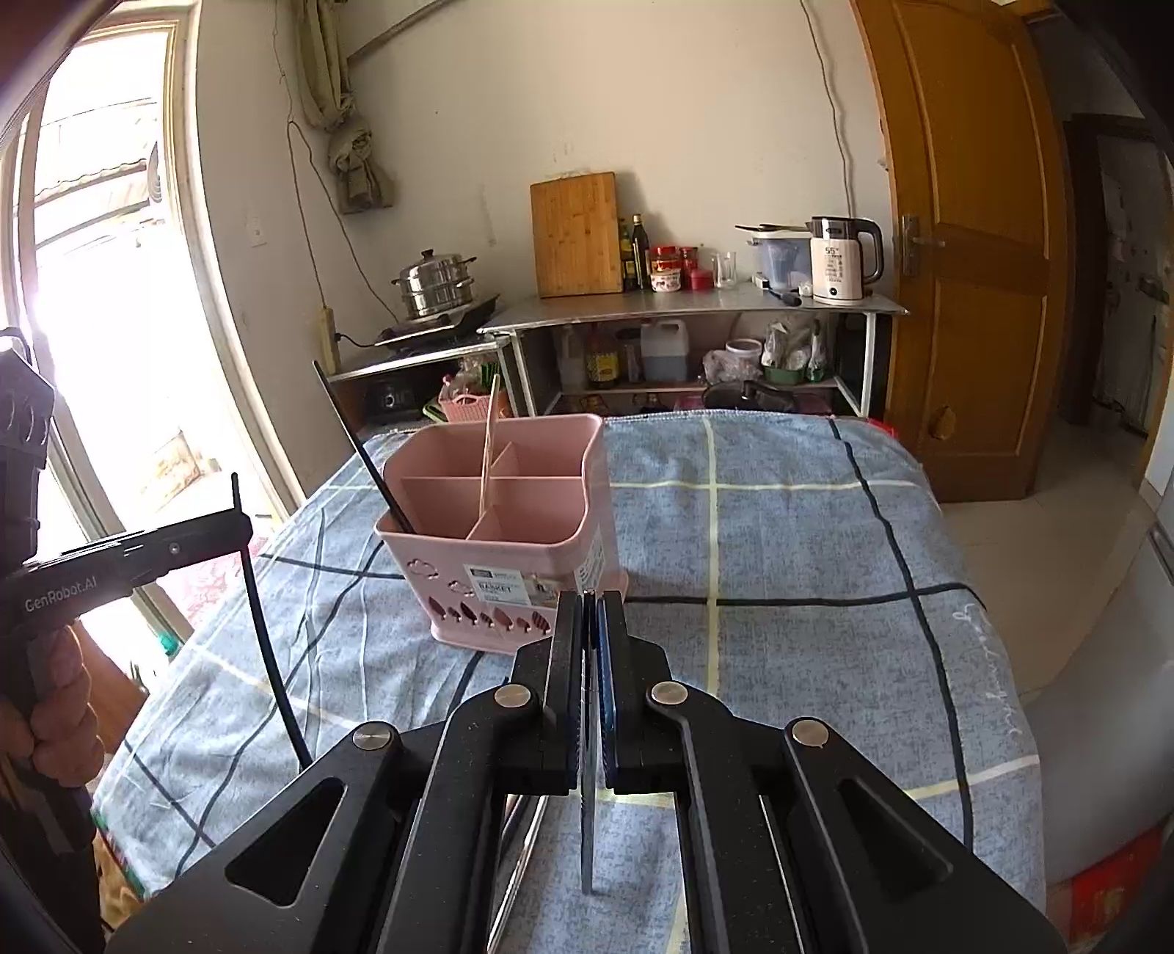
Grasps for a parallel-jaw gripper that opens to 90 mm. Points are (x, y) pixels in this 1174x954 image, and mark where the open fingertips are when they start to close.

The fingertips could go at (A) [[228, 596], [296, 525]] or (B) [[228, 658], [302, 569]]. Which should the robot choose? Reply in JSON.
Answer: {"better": "B", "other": "misses"}

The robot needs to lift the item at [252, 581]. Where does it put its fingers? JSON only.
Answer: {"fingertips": [[236, 628], [301, 602]]}

